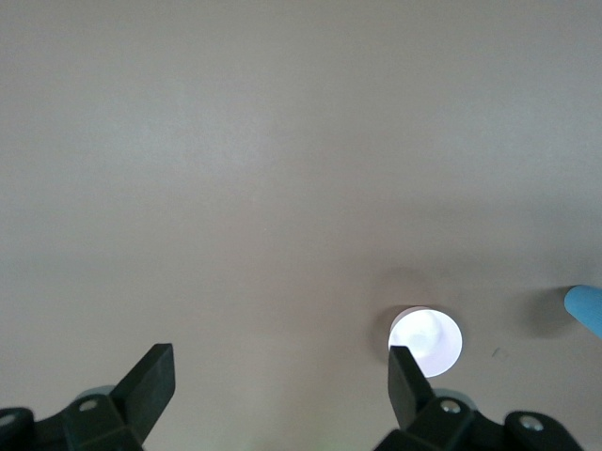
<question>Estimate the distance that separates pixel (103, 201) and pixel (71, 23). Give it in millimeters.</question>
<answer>about 279 mm</answer>
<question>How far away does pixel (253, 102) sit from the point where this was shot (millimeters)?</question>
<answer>about 572 mm</answer>
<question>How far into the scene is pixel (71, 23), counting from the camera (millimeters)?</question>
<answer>about 561 mm</answer>
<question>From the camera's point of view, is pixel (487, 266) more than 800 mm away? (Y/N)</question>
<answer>N</answer>
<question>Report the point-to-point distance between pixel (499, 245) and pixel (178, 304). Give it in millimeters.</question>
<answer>about 553 mm</answer>
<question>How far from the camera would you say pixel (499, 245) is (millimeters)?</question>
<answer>about 597 mm</answer>
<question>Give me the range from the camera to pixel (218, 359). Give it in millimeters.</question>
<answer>about 651 mm</answer>
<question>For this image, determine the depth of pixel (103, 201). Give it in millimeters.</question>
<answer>about 609 mm</answer>
